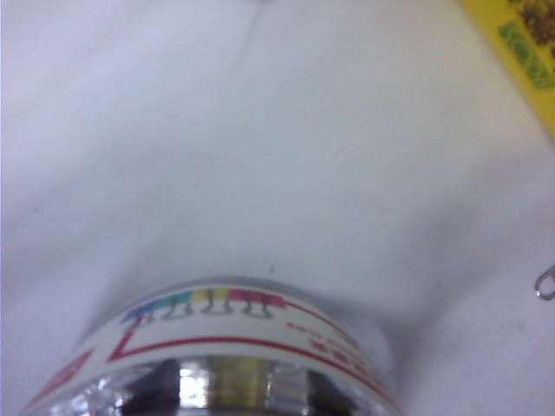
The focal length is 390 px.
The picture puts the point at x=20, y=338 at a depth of 4.4 inches.
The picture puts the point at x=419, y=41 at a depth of 4.4 inches.
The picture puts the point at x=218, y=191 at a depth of 4.4 inches.
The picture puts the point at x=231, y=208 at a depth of 4.4 inches.
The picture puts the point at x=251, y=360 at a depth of 3.3 inches.
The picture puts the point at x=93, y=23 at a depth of 4.1 inches.
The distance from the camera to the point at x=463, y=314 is 4.8 inches.
